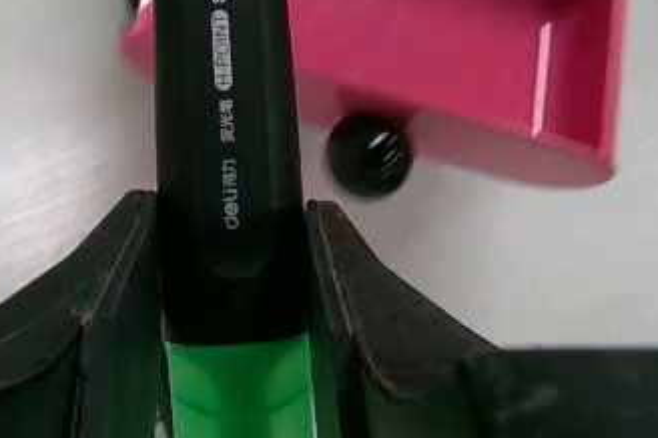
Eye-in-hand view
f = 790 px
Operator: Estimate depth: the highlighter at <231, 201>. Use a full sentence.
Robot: The highlighter at <231, 201> appears at a camera distance of 0.134 m.
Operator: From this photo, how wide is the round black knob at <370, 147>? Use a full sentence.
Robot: In reality, the round black knob at <370, 147> is 0.029 m wide.
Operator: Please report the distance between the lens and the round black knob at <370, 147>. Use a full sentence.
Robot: As far as I can tell, the round black knob at <370, 147> is 0.257 m from the camera.
